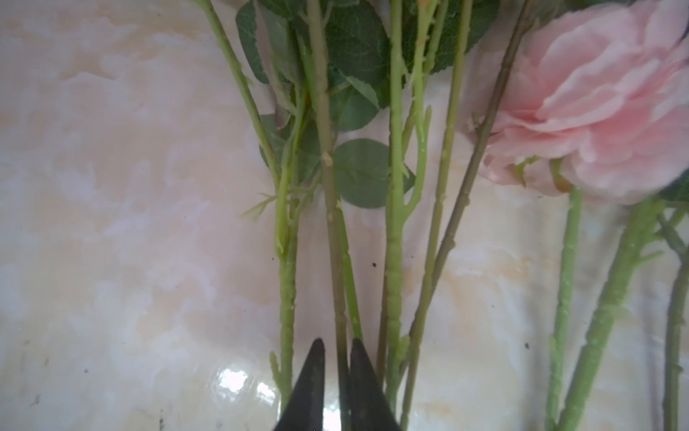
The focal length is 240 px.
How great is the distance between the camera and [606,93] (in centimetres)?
7.5

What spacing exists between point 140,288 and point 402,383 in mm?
132

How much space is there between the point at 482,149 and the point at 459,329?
0.264 ft

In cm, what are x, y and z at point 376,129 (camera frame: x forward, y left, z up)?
(11.9, -2.0, 4.0)

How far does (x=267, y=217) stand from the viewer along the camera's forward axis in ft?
0.385

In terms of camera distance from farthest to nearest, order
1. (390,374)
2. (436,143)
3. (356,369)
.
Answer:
(436,143), (390,374), (356,369)

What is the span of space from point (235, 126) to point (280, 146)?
0.031 meters

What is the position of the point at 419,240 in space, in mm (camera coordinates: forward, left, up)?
(117, -41, -11)

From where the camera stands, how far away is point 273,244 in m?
0.117

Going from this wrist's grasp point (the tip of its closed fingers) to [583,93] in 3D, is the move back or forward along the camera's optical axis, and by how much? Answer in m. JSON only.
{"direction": "back", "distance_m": 0.017}

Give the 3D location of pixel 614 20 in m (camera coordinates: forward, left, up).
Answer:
(0.076, -0.088, 0.058)

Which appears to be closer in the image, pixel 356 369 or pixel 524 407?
pixel 356 369

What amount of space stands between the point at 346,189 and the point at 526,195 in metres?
0.090

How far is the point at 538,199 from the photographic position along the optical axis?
0.119 meters

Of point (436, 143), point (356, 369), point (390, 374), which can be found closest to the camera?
point (356, 369)

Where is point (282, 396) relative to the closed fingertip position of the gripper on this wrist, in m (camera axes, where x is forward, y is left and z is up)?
(0.011, 0.022, -0.023)

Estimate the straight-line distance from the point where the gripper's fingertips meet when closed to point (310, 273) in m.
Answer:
0.035

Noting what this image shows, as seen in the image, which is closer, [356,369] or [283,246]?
[356,369]

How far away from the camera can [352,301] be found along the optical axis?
115 mm

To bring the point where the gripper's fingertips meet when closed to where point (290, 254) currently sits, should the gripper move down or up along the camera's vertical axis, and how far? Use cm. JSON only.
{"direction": "up", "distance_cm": 3.5}

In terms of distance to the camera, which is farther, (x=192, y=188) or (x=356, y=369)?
(x=192, y=188)

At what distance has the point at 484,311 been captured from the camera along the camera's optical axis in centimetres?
11.6

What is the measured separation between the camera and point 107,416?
0.368ft

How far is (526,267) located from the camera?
0.117 m

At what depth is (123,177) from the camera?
118mm

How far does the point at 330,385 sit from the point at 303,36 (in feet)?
0.467

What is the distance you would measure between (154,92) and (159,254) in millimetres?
76
